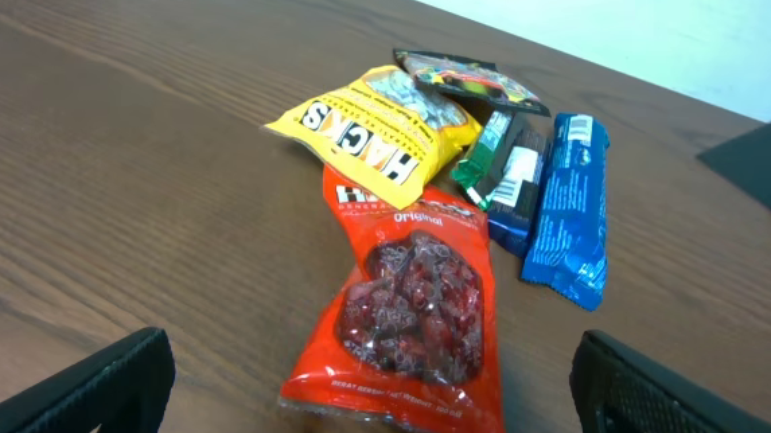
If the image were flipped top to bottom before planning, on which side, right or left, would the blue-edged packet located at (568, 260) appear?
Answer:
right
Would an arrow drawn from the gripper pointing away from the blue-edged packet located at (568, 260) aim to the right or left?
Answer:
left
